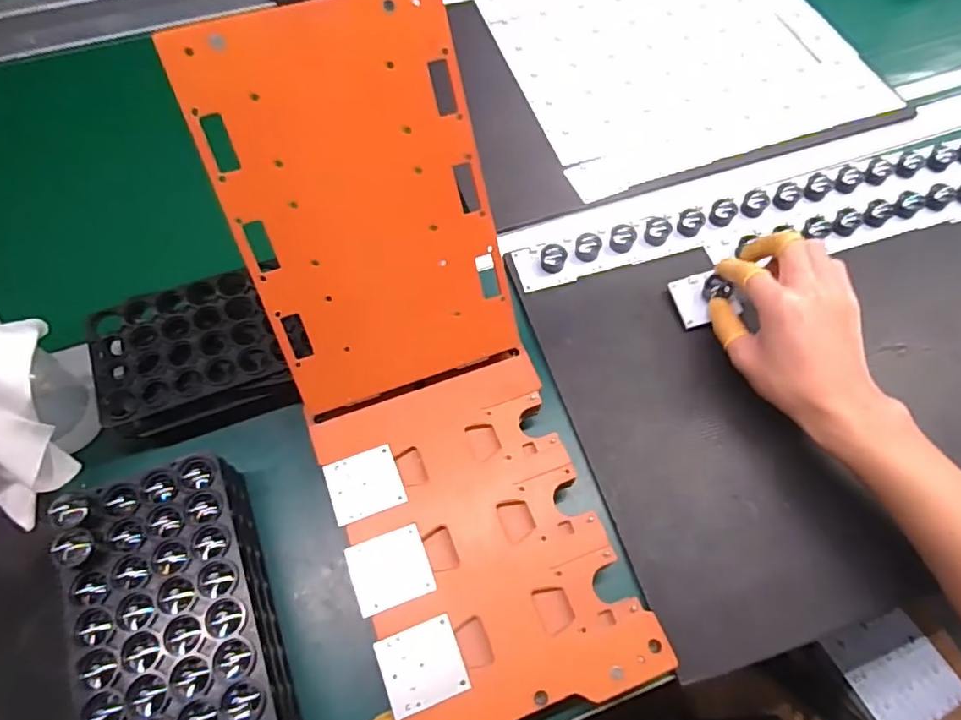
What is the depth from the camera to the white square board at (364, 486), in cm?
38.2
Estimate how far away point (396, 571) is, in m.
0.36
